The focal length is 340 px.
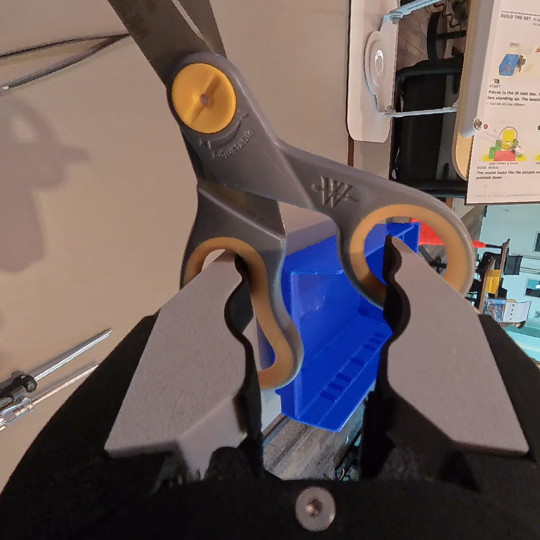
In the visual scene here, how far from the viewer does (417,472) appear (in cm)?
5.7

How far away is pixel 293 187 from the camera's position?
0.104m

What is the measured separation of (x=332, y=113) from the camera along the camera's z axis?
0.465m

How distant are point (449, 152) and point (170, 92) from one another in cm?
153.6

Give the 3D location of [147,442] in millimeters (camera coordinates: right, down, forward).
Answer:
(-21, 31, 65)

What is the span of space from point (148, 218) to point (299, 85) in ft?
0.803

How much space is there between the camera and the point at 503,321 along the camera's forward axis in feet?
13.497

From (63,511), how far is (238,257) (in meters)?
0.077

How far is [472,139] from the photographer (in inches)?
17.05

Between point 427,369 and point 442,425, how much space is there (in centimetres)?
1.3

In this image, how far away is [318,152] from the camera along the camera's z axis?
1.492 feet

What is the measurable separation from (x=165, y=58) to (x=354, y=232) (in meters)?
0.072

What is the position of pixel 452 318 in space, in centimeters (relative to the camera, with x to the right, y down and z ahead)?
(4.8, 1.3, 8.4)

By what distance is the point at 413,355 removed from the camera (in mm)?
75

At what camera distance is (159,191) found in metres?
0.292

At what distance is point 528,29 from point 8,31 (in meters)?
0.532

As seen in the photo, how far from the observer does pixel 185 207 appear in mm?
313

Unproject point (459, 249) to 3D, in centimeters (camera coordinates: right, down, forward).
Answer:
(6.4, -0.7, 10.7)
